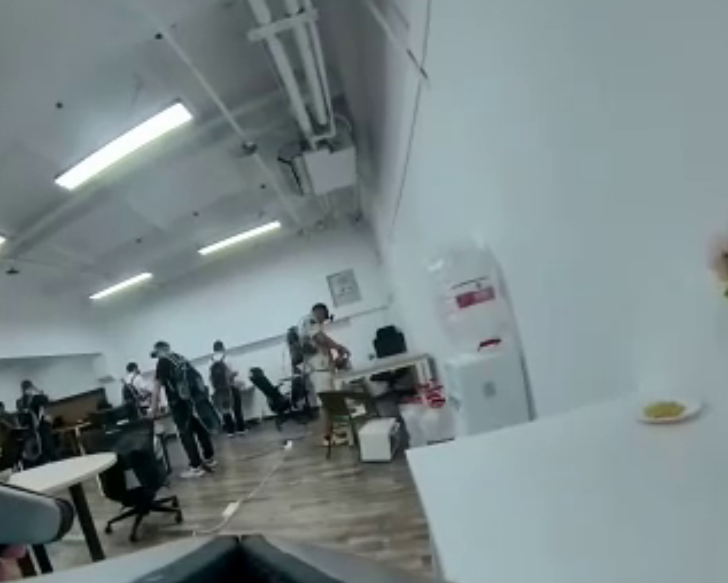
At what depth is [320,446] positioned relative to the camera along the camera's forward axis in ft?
11.701

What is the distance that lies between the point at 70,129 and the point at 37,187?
93.9cm

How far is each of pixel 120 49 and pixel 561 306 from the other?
3145mm

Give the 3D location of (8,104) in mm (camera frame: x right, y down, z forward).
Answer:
(-2607, -1737, 1774)

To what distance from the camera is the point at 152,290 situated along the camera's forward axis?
4.775 metres

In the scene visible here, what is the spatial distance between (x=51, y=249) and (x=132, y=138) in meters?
3.084

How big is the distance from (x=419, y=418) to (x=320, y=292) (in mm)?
3103

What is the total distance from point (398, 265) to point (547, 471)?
11.961 ft

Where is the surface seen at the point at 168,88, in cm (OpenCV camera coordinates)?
(-154.4, -188.5, 263.8)

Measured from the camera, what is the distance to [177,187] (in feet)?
12.399

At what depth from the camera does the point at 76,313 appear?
4.524 metres

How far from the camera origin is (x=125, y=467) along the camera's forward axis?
1795 millimetres

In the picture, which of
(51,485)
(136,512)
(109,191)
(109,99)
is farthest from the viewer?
(109,191)

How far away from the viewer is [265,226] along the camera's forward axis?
4482 millimetres

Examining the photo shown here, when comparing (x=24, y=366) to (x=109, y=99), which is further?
(x=24, y=366)

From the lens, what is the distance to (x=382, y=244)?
15.701 feet

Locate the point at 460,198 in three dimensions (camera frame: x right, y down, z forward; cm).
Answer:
(47.7, -45.3, 180.8)

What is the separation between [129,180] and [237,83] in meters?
1.514

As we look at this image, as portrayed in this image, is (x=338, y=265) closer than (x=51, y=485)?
No

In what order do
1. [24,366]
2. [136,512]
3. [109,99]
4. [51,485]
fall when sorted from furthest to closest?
[24,366] → [109,99] → [136,512] → [51,485]

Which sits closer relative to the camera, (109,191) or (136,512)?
(136,512)

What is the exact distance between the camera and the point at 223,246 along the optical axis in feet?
15.899

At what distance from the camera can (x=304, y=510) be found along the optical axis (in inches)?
80.64
